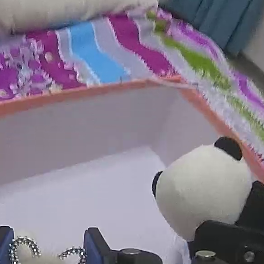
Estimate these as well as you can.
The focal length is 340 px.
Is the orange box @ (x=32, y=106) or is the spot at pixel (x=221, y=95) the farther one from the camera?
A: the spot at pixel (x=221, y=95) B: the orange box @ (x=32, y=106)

A: the spot at pixel (x=221, y=95)

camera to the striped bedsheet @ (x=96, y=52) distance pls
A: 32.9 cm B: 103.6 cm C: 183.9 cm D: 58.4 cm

D: 58.4 cm

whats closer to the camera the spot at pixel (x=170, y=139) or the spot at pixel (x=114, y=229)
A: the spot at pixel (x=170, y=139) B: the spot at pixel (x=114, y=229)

B: the spot at pixel (x=114, y=229)

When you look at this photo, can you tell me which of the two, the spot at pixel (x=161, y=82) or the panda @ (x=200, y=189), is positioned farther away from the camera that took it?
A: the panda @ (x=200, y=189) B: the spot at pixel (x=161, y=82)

B: the spot at pixel (x=161, y=82)

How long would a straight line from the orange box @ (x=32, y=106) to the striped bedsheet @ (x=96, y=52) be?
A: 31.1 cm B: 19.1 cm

A: 31.1 cm

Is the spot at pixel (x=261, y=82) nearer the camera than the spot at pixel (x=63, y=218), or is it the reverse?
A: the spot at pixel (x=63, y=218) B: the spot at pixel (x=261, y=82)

A: the spot at pixel (x=63, y=218)

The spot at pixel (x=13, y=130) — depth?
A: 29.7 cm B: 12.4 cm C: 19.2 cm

A: 29.7 cm

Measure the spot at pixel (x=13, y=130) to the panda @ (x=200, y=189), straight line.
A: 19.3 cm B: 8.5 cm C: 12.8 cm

A: 19.3 cm

